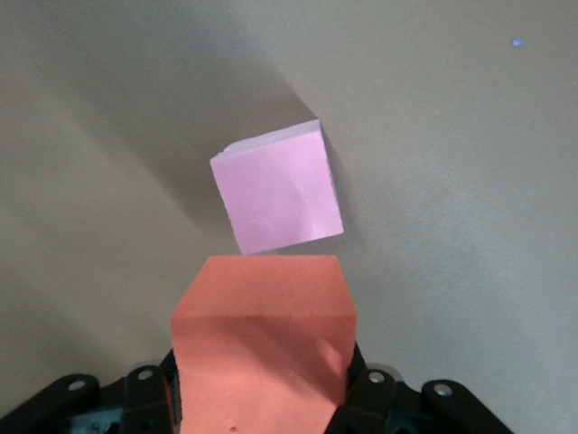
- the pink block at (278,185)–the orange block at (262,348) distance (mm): 97
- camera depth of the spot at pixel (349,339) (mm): 115
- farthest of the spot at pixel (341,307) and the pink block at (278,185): pink block at (278,185)
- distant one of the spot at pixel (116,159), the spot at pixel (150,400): spot at pixel (116,159)
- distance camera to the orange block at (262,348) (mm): 115
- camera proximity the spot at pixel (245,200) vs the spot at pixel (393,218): spot at pixel (245,200)
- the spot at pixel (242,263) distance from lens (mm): 155
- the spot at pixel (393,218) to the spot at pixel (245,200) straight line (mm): 116
